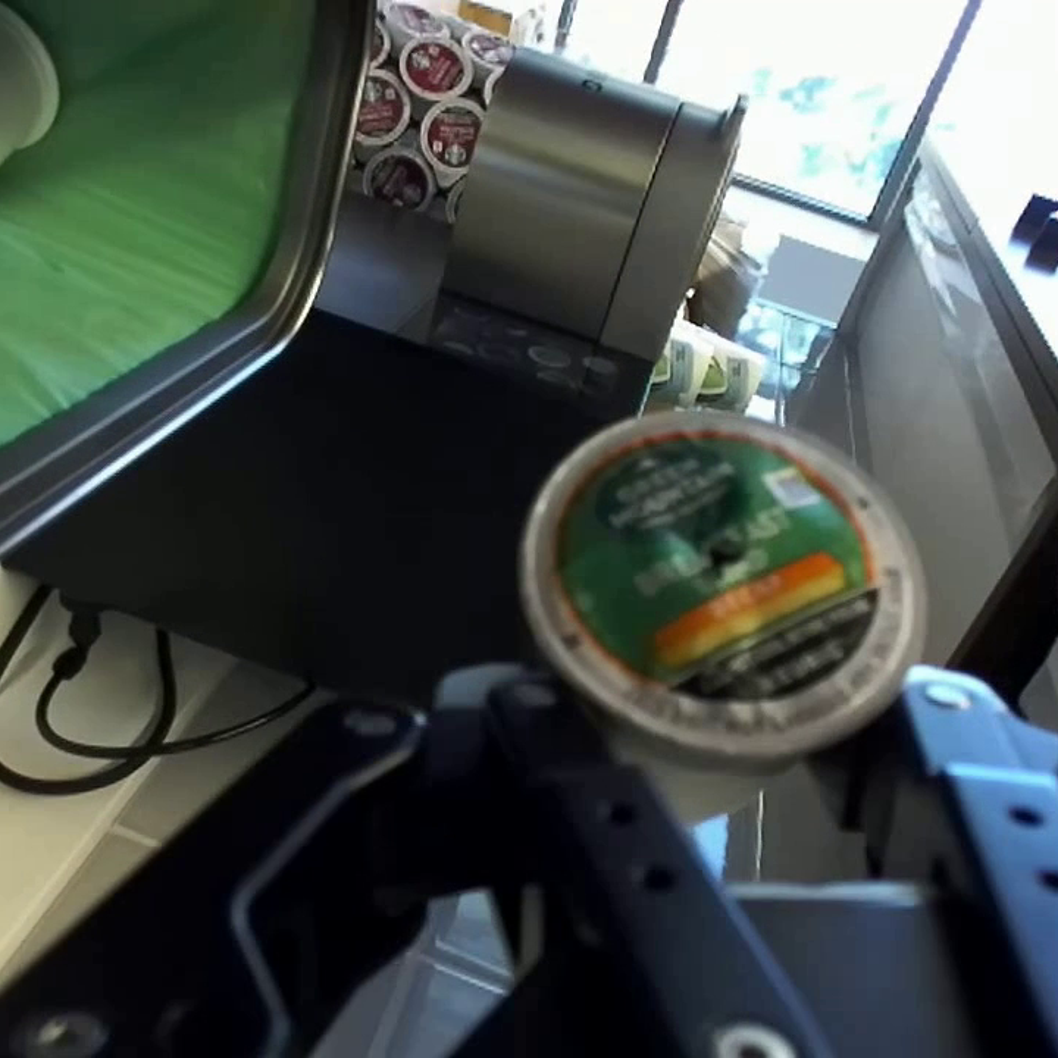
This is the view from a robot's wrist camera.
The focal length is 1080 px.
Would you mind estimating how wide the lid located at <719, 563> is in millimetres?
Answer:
49
